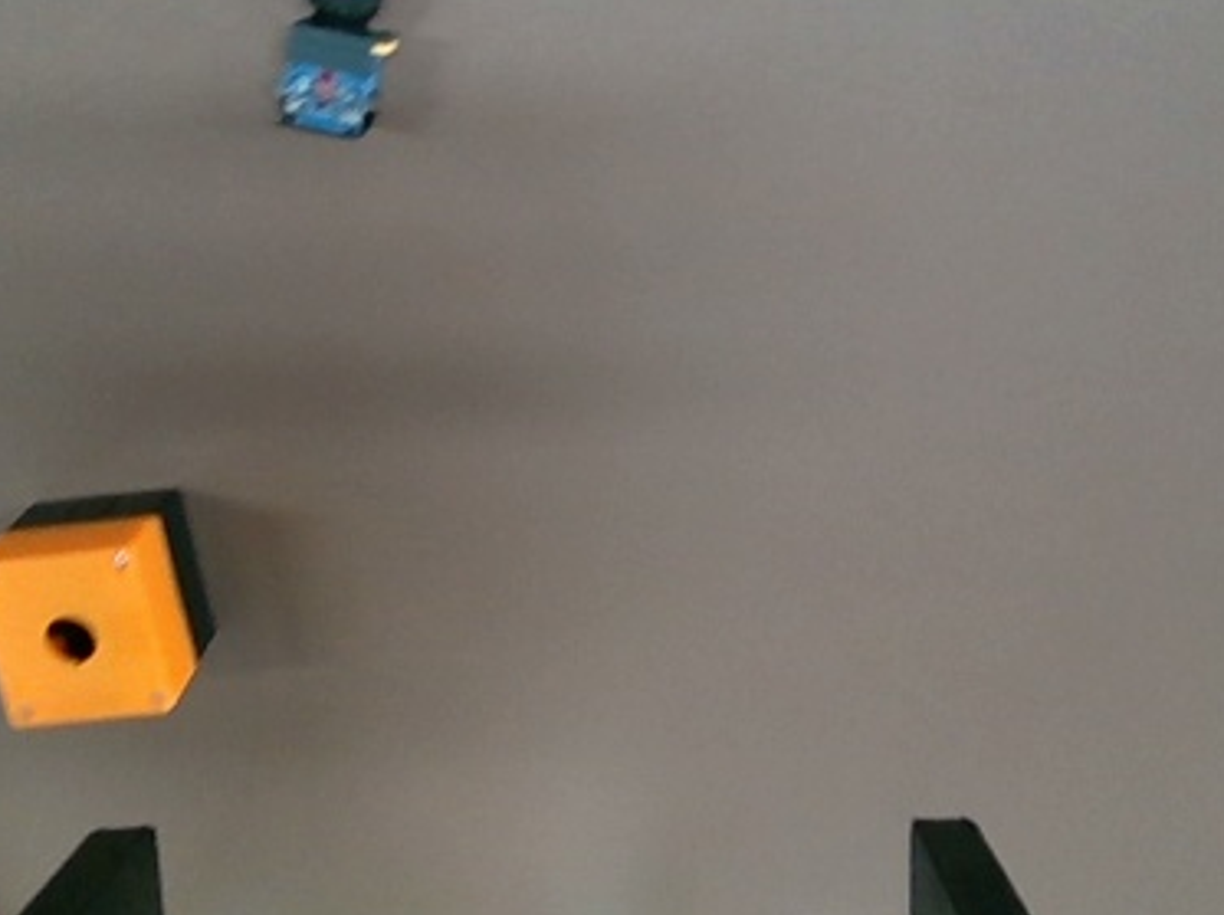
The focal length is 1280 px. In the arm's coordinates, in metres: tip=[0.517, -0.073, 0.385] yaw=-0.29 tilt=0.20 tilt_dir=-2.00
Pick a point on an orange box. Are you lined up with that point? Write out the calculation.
Orange box: at (83, 591)
Going straight down, the gripper lands at: (610, 237)
Error right in the picture ≈ -0.217 m
Error up in the picture ≈ -0.132 m
Picture right, in the arm's axes = (cos(yaw), sin(yaw)) = (cos(-0.29), sin(-0.29)) = (0.958, -0.286)
Picture up, in the arm's axes = (-sin(yaw), cos(yaw)) = (0.286, 0.958)
Move = error right * picture right + error up * picture up = -0.217 * (0.958, -0.286) + (-0.132) * (0.286, 0.958) = (-0.246, -0.064) m
Goal = tip + move = (0.517, -0.073) + (-0.246, -0.064) = (0.271, -0.137) m
Distance to move = sqrt((-0.246)^2 + (-0.064)^2) = 0.254 m
Lined up (within 0.02 m)? 0.254 >= 0.02, so no
